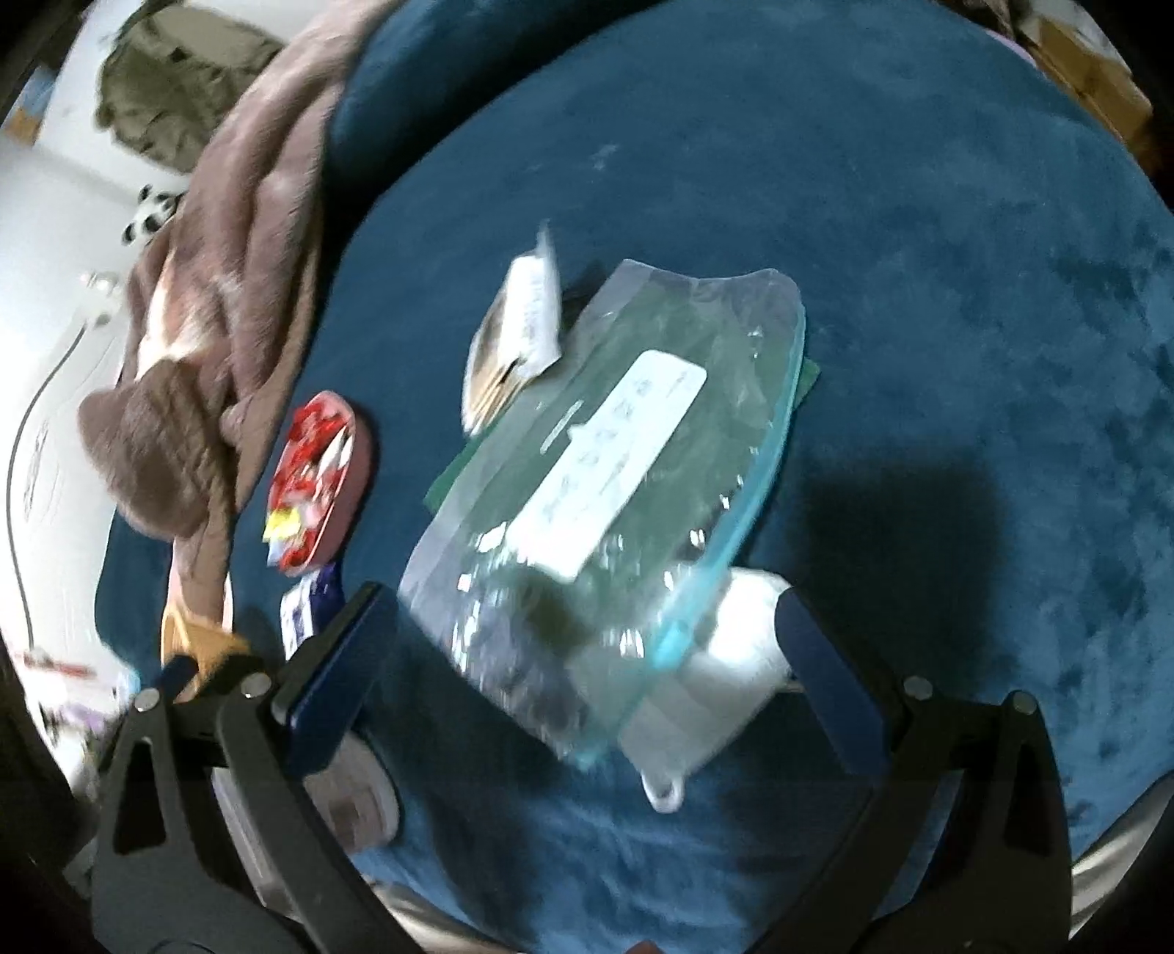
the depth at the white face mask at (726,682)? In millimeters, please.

138 millimeters

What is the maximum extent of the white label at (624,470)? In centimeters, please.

9.8 centimeters

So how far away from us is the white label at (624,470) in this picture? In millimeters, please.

159 millimeters

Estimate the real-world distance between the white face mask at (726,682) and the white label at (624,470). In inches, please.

3.3 inches

